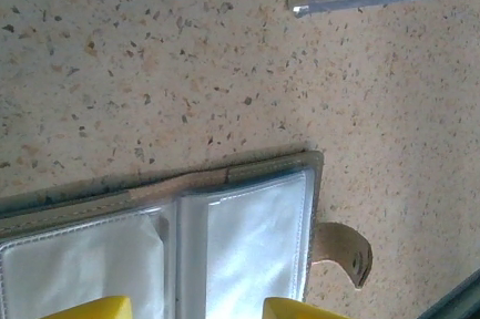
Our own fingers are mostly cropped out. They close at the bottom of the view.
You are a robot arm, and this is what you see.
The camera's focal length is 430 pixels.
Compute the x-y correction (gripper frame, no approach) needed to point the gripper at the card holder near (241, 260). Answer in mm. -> 17 millimeters to the right and 38 millimeters down
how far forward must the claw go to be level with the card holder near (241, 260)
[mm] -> 65 millimeters
